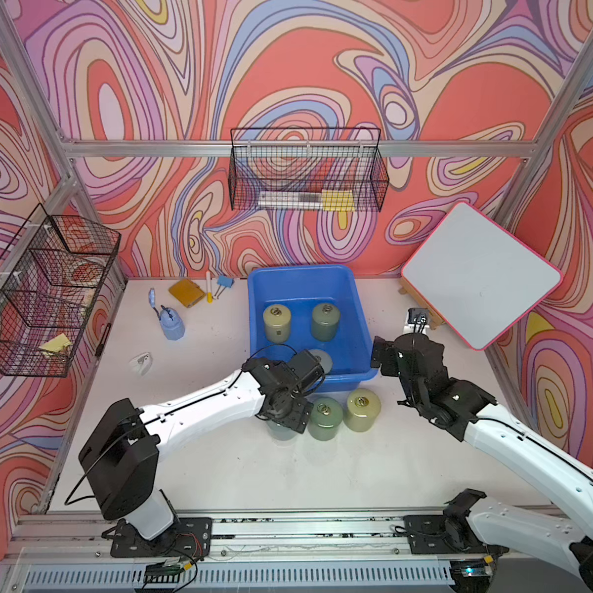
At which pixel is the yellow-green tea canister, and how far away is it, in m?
(363, 404), 0.836 m
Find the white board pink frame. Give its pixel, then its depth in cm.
(479, 279), 114.3 cm
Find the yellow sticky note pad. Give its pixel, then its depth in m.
(188, 293), 1.173 m
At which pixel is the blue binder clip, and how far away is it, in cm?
(224, 281), 120.7 cm
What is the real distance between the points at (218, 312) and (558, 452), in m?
0.92
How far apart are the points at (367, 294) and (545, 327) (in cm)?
48.0
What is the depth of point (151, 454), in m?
0.42
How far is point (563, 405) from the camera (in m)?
0.85
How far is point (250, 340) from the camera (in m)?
0.92
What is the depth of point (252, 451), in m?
0.86
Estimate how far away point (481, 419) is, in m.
0.52
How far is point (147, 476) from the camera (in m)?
0.43
